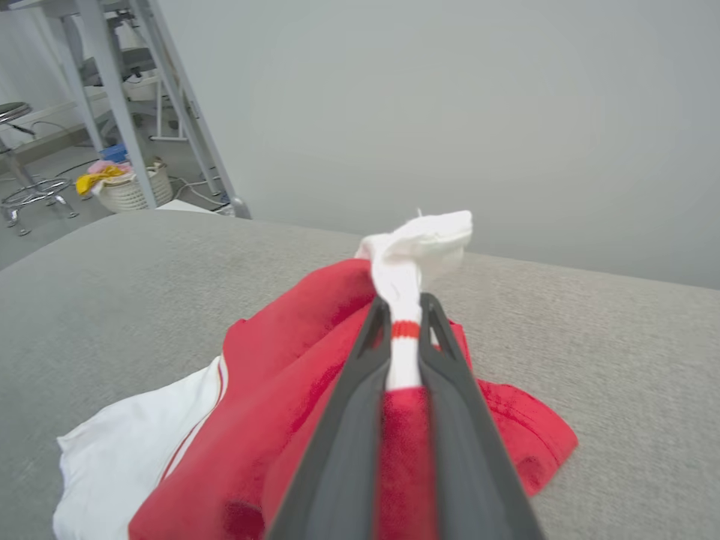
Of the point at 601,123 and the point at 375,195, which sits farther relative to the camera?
the point at 375,195

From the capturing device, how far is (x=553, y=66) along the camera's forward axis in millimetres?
404

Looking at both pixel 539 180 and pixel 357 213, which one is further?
pixel 357 213

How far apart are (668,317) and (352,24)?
50.5 cm

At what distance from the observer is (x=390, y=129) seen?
1.857 ft

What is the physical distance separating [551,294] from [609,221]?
0.835 ft

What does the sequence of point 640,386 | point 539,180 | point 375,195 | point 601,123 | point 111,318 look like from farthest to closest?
point 375,195 > point 539,180 > point 601,123 > point 111,318 > point 640,386

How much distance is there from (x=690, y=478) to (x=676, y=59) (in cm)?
39.9

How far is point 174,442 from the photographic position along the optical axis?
238 millimetres

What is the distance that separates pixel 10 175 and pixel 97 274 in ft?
9.191

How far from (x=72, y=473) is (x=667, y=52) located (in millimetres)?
619

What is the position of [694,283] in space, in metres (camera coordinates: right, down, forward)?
(0.461, 0.019, 0.460)

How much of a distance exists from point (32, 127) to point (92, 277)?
299.1cm

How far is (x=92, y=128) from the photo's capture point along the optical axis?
67.29 inches

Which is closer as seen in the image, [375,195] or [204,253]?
[204,253]

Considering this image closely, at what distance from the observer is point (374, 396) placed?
2.78 inches

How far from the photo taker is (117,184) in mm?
1414

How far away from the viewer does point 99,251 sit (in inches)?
20.05

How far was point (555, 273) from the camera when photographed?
342 mm

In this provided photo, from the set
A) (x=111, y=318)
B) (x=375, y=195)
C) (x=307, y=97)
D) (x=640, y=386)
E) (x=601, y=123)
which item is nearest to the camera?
(x=640, y=386)

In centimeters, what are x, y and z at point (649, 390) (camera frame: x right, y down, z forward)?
(18.8, 7.9, 22.1)

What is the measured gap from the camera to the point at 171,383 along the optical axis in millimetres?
288

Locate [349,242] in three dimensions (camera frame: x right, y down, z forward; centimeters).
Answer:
(-1.2, -3.2, 43.7)
